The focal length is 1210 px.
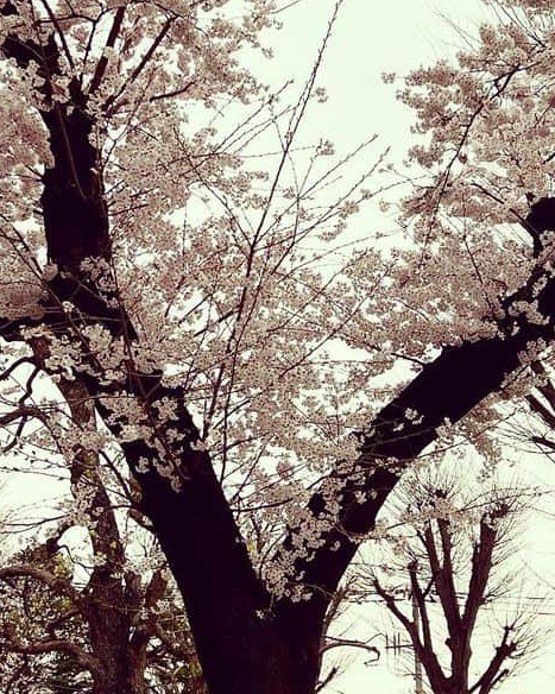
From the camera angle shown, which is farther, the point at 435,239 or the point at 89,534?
the point at 89,534

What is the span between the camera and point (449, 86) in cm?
764

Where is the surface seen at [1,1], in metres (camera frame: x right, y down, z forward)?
(-1.47, -1.84, 6.61)

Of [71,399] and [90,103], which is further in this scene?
[71,399]

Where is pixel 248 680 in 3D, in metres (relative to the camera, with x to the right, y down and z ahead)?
(-0.15, 1.75, 6.33)

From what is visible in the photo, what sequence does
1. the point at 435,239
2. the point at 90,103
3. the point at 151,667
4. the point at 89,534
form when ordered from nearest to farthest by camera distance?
the point at 90,103 → the point at 435,239 → the point at 89,534 → the point at 151,667

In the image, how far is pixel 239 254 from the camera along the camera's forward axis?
7506 millimetres

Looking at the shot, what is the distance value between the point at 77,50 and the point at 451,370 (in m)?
3.02

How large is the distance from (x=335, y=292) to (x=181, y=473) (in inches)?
71.5

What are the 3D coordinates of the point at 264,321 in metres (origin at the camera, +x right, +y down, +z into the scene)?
(-0.08, -0.15, 7.13)

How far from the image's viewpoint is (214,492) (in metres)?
6.63

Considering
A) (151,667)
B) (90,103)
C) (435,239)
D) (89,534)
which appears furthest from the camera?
(151,667)

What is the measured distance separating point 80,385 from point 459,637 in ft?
42.5

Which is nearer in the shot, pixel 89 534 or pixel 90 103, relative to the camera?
pixel 90 103

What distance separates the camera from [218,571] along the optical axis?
6.47 m

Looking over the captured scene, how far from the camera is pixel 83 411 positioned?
309 inches

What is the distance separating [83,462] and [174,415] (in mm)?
1283

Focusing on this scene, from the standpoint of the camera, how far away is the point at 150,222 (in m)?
7.56

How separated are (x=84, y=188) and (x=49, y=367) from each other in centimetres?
102

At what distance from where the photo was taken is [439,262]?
7.40 m

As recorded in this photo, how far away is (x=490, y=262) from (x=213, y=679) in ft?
9.44

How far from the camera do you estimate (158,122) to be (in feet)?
24.5

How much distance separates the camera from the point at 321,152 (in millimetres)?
7004
